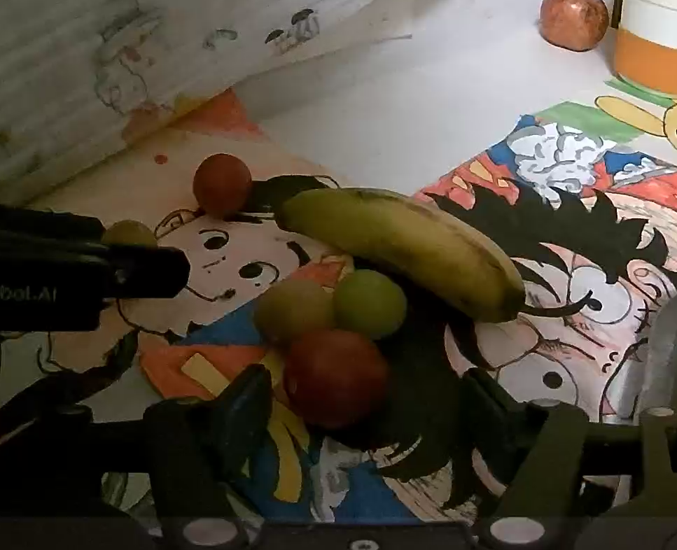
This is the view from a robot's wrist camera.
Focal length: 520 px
Query: How far into the scene is the surface at [216, 290], counting from the camera?
a) 310mm
b) 212mm
Result: b) 212mm
Query: How far into the scene is the surface at [596, 44], counting from the camera?
a) 1175mm
b) 433mm
c) 713mm
d) 262mm
Result: b) 433mm
Query: How far into the scene is the surface at [36, 179], counting from the camera?
a) 147mm
b) 229mm
Result: b) 229mm
Query: How far into the scene is the surface at [457, 130], counting from the camera?
a) 204mm
b) 90mm
c) 136mm
d) 307mm
Result: d) 307mm
Query: How far into the scene is the surface at [238, 179], counting from the camera?
a) 458mm
b) 240mm
Result: b) 240mm
Query: How far into the scene is the surface at [538, 231], counting from the camera?
a) 231mm
b) 124mm
Result: a) 231mm
